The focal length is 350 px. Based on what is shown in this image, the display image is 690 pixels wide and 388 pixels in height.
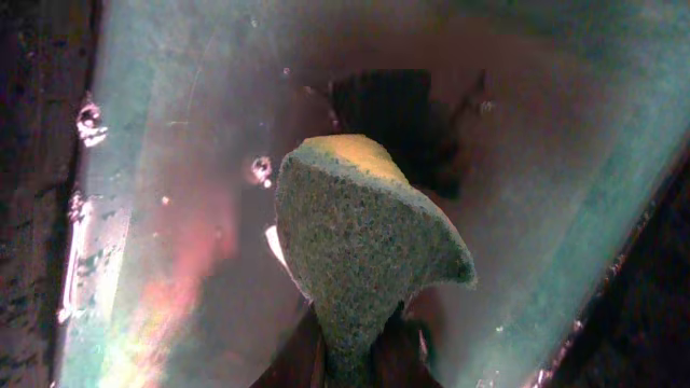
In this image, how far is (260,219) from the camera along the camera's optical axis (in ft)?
0.374

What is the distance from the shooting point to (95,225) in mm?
118

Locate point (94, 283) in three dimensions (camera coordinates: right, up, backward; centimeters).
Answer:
(-9.1, -3.2, -12.4)

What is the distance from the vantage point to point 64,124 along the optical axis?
10.2cm

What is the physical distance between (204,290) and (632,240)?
140 mm

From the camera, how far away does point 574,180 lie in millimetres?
103

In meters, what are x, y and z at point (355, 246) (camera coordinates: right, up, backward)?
(0.002, -0.011, -0.075)

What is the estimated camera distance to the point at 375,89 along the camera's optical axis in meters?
0.101

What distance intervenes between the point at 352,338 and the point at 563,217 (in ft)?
0.248

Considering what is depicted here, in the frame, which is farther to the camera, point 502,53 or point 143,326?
point 143,326

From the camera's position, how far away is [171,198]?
0.114 meters

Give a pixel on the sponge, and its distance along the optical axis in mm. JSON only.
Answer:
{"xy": [361, 243], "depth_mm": 75}

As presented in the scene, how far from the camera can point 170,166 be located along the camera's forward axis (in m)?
0.111

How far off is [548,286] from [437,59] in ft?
0.262

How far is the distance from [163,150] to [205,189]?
0.018 meters

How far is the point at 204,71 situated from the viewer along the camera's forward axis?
10.3cm

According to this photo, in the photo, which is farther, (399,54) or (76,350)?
(76,350)

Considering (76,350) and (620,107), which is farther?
(76,350)
